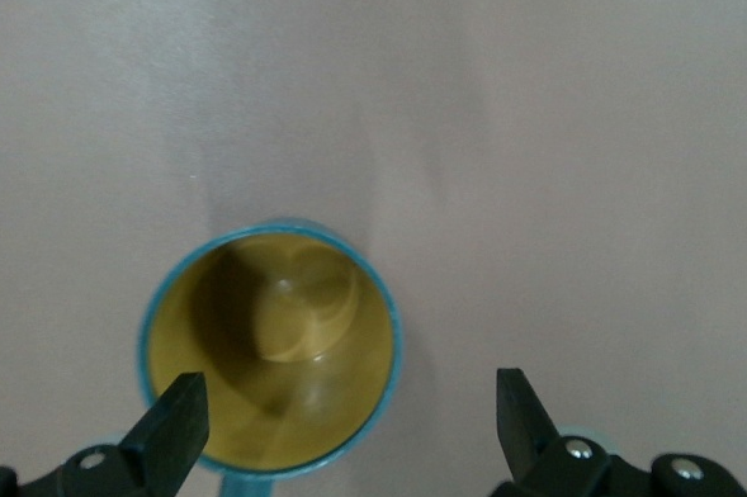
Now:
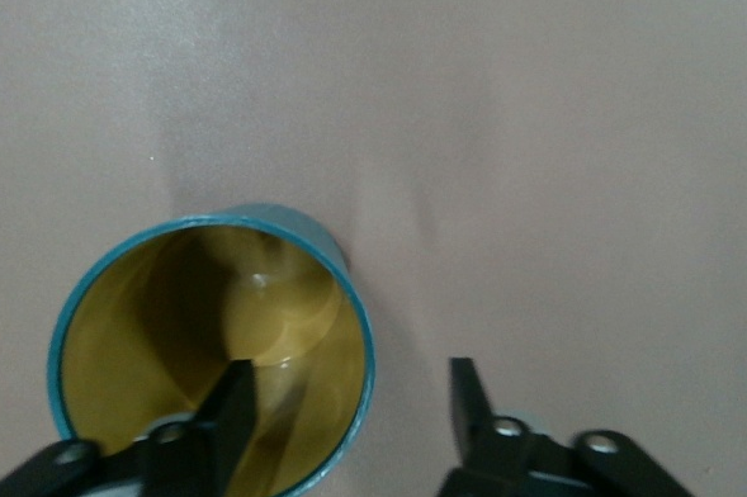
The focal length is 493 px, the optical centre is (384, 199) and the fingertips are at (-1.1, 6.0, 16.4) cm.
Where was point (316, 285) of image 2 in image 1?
[337, 288]
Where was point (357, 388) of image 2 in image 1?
[382, 376]
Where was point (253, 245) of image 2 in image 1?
[282, 251]
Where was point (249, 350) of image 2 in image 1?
[277, 348]
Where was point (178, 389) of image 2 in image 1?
[226, 385]
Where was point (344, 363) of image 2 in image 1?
[366, 353]
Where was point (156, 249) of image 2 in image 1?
[203, 262]
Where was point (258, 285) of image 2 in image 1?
[284, 290]
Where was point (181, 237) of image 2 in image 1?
[223, 250]
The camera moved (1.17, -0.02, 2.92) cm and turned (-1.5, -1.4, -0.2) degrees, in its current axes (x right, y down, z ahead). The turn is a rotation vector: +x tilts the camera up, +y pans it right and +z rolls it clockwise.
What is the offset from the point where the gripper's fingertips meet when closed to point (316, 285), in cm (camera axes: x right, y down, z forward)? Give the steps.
In image 1: (337, 288)
Lens distortion: small
Without the rotation = (337, 288) rotated by (1.5, 1.4, 0.2) degrees = (349, 274)
Shift in x = 349 − 316 = 33 px
Pixels from centre = 349 − 384 = -35 px
Depth = (focal length × move right − pixels from centre × move ahead) / shift = (493 × 1.17 − (-35) × 2.92) / 33 = (576.81 − (-102.2)) / 33 = 679.01 / 33 = 20.6 cm
Right of the camera = (x − centre x) × depth / focal length = (316 − 384) × 20.6 / 493 = -2.8 cm
Down from the camera = (y − centre y) × depth / focal length = (285 − 199) × 20.6 / 493 = 3.6 cm
From the fingertips = (right, down, depth) − fingertips = (-2.8, 3.6, 20.6) − (-1.1, 6.0, 16.4) = (-1.7, -2.4, 4.2) cm
Between the fingers? no
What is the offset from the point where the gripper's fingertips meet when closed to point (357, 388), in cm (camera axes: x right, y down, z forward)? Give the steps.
In image 1: (382, 376)
Lens distortion: small
Without the rotation = (382, 376) rotated by (1.5, 1.4, 0.2) degrees = (393, 362)
Shift in x = 393 − 357 = 36 px
Pixels from centre = 393 − 384 = 9 px
Depth = (focal length × move right − pixels from centre × move ahead) / shift = (493 × 1.17 − 9 × 2.92) / 36 = (576.81 − 26.28) / 36 = 550.53 / 36 = 15.3 cm
Right of the camera = (x − centre x) × depth / focal length = (357 − 384) × 15.3 / 493 = -0.8 cm
Down from the camera = (y − centre y) × depth / focal length = (388 − 199) × 15.3 / 493 = 5.9 cm
From the fingertips = (right, down, depth) − fingertips = (-0.8, 5.9, 15.3) − (-1.1, 6.0, 16.4) = (0.3, -0.1, -1.1) cm
Between the fingers? yes
